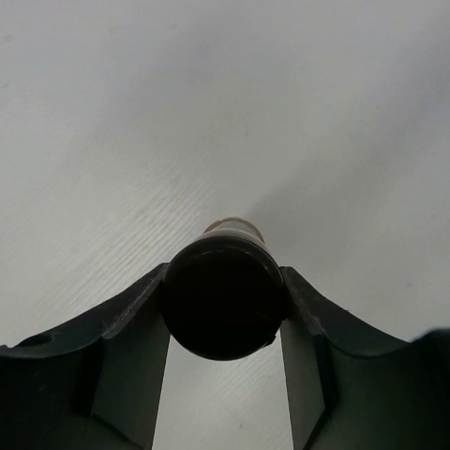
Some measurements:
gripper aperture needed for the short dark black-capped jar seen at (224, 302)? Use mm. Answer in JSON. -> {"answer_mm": 41}
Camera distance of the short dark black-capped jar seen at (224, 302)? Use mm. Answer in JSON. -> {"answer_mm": 121}
